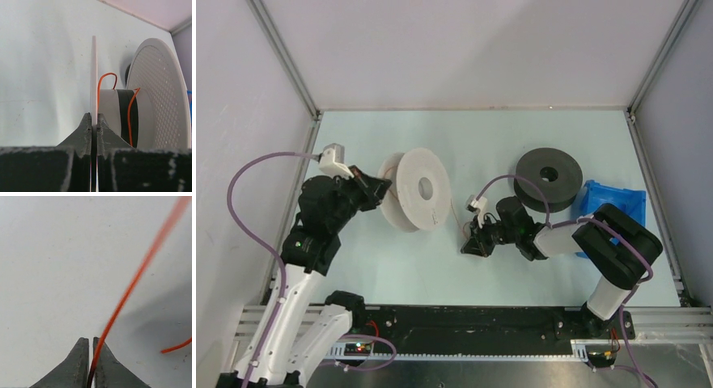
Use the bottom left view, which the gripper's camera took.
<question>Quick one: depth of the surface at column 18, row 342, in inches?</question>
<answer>around 8 inches</answer>
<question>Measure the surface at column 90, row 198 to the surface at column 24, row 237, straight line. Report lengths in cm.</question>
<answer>around 6 centimeters</answer>
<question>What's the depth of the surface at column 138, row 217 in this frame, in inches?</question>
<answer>around 7 inches</answer>
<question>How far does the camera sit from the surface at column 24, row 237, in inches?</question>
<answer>around 9 inches</answer>
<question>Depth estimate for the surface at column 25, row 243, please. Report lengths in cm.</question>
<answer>around 21 centimeters</answer>
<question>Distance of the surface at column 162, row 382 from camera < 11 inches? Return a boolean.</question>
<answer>true</answer>
